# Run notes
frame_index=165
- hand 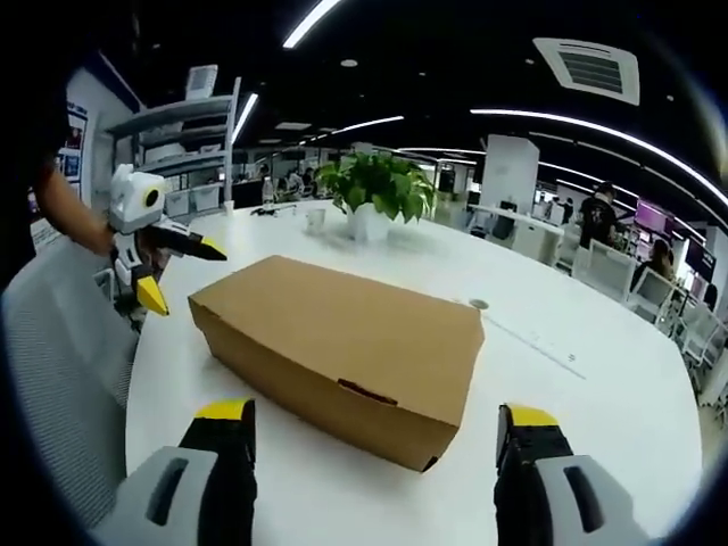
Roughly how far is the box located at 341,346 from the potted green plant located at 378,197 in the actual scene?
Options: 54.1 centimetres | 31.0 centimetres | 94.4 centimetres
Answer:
54.1 centimetres
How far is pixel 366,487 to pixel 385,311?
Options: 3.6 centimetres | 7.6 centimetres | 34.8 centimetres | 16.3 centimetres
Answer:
16.3 centimetres
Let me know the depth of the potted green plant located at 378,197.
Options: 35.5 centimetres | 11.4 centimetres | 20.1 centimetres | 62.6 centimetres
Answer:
62.6 centimetres
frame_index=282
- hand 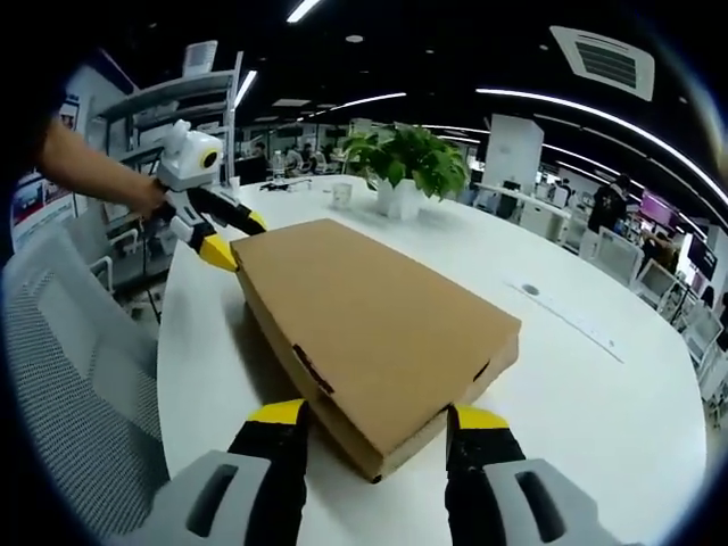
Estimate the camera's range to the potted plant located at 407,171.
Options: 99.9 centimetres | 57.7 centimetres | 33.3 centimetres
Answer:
57.7 centimetres
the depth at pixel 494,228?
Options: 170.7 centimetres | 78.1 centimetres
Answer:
78.1 centimetres
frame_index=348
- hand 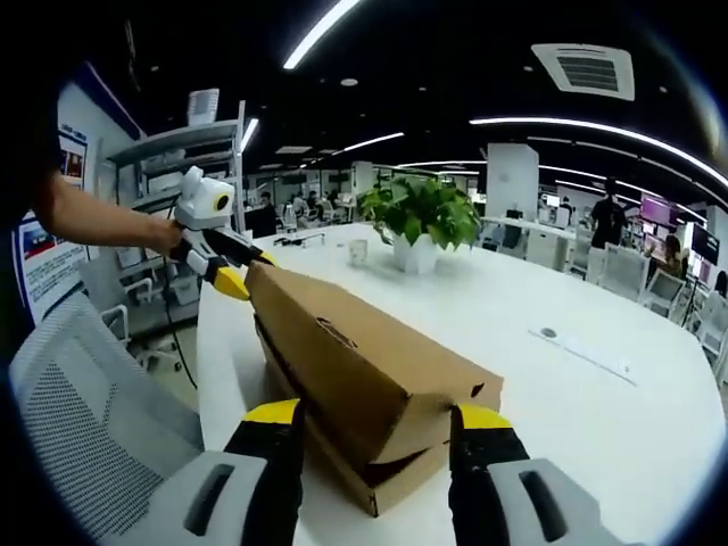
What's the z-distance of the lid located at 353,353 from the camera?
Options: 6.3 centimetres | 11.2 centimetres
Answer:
11.2 centimetres
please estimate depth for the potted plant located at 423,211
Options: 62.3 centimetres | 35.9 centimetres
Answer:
62.3 centimetres
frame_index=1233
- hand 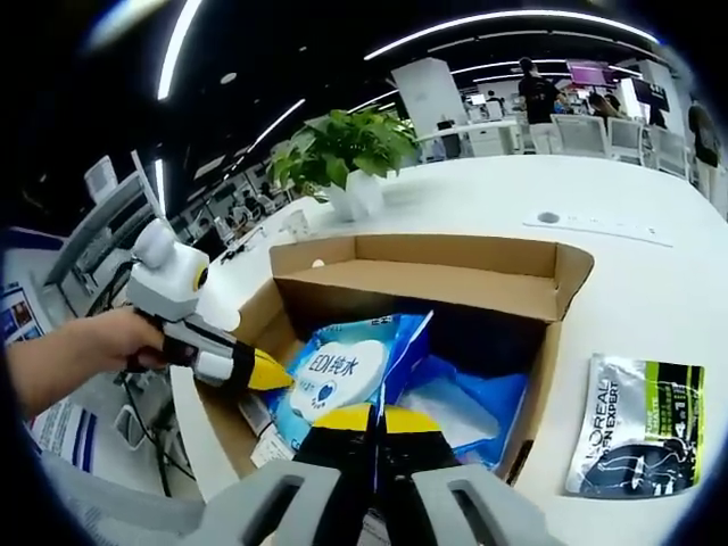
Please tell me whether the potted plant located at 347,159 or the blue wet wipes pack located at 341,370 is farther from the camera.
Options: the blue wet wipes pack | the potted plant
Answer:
the potted plant
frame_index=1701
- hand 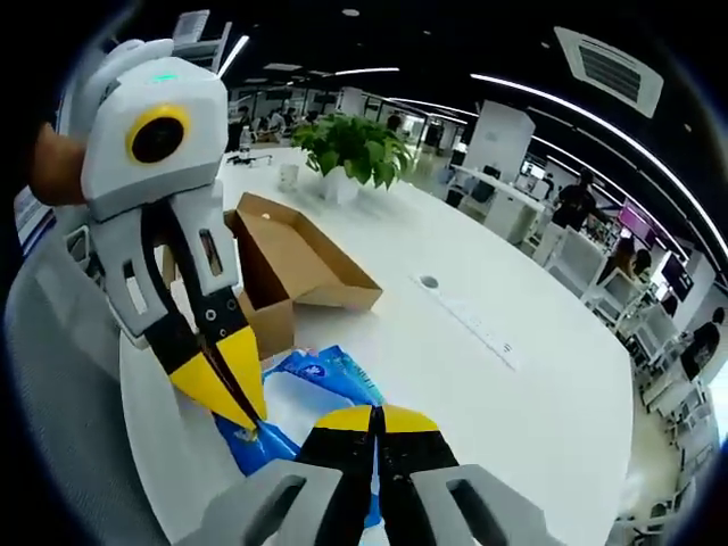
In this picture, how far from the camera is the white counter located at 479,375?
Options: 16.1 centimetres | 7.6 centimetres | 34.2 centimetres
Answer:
34.2 centimetres
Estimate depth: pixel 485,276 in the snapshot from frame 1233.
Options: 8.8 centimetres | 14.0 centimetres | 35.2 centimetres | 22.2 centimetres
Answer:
22.2 centimetres
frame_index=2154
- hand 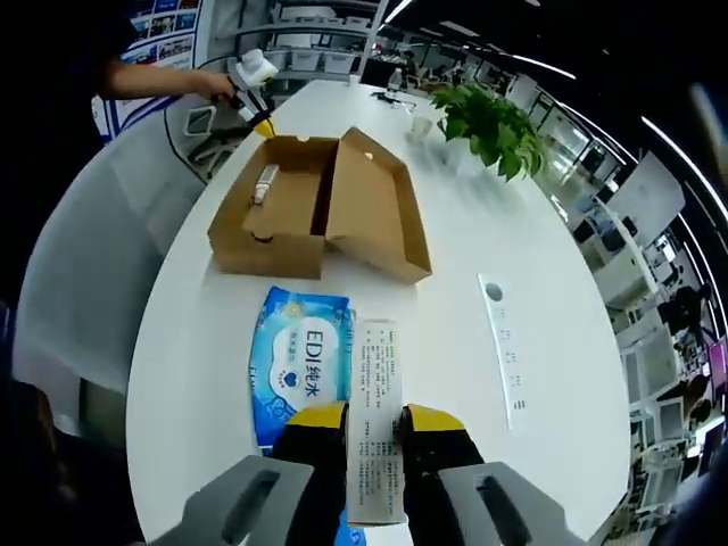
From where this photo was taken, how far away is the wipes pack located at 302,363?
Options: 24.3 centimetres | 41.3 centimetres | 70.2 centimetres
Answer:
24.3 centimetres
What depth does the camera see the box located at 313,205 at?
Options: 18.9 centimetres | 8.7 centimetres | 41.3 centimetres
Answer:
41.3 centimetres
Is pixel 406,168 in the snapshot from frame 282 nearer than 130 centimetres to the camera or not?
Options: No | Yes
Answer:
Yes
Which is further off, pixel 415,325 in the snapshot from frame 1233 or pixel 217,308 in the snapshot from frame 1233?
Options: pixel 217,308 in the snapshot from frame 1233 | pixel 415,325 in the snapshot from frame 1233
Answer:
pixel 217,308 in the snapshot from frame 1233
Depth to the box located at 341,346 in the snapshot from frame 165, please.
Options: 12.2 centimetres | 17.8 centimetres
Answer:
17.8 centimetres
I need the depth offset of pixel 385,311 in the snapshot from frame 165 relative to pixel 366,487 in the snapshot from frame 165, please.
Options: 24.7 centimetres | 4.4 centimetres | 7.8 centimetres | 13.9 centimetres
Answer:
7.8 centimetres
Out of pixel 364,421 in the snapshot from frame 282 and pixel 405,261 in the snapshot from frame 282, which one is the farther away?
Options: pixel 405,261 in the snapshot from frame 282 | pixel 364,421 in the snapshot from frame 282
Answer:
pixel 405,261 in the snapshot from frame 282
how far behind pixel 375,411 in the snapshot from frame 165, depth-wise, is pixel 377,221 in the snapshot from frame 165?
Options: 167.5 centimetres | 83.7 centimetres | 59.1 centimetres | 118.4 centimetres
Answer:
59.1 centimetres
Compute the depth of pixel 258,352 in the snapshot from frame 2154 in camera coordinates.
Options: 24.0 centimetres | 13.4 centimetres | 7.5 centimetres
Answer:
24.0 centimetres
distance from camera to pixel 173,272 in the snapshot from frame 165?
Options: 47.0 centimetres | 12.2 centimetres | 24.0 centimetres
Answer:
47.0 centimetres
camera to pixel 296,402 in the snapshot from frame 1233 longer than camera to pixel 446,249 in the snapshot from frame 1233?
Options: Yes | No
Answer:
No
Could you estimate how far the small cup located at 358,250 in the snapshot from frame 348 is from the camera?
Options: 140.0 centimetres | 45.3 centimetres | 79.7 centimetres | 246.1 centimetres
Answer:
79.7 centimetres
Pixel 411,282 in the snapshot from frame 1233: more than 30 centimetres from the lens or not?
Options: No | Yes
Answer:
No
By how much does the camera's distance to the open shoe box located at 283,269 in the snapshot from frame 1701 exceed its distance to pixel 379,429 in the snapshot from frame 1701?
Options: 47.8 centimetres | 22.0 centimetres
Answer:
22.0 centimetres
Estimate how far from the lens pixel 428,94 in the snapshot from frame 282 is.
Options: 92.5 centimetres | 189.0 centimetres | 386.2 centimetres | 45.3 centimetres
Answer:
386.2 centimetres
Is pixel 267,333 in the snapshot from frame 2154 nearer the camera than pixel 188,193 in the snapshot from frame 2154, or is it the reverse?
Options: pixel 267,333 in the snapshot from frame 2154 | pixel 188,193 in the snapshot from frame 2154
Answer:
pixel 267,333 in the snapshot from frame 2154
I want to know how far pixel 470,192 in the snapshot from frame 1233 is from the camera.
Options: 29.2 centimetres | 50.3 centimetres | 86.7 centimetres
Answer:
50.3 centimetres
